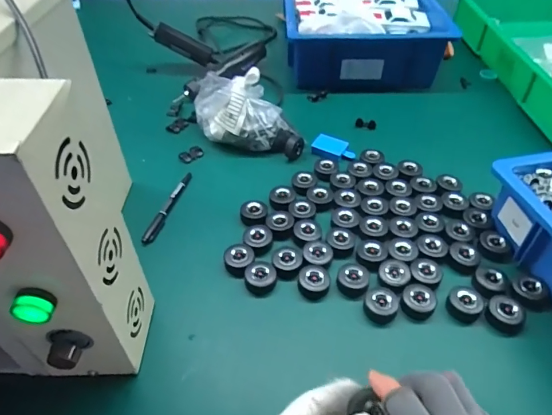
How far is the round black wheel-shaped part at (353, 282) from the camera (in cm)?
49.0
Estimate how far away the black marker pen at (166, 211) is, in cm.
57.8
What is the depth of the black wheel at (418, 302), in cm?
46.7
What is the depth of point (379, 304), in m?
0.456
